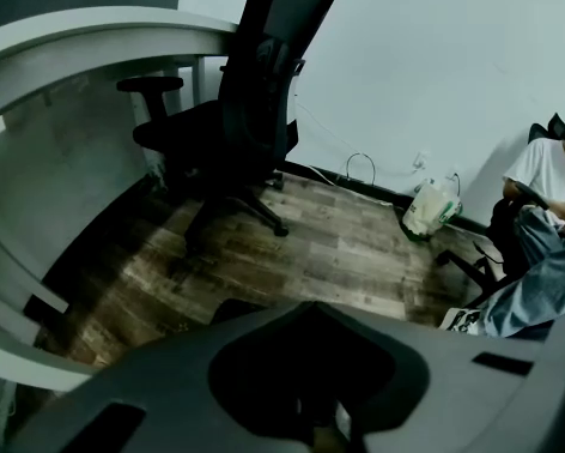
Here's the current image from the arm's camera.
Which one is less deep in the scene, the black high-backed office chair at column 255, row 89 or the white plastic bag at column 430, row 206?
the black high-backed office chair

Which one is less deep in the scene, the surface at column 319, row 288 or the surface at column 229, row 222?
the surface at column 319, row 288

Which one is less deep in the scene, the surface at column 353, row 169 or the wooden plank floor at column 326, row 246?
the wooden plank floor at column 326, row 246

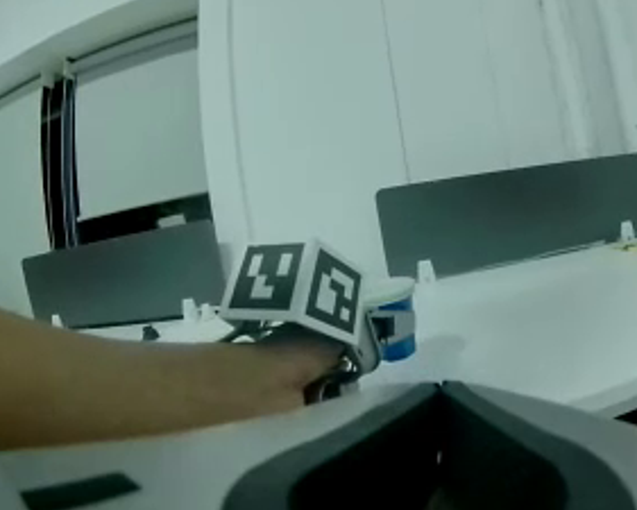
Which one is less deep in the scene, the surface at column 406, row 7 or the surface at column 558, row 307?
the surface at column 558, row 307

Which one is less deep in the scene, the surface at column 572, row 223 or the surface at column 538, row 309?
the surface at column 538, row 309

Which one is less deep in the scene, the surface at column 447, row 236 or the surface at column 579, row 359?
the surface at column 579, row 359

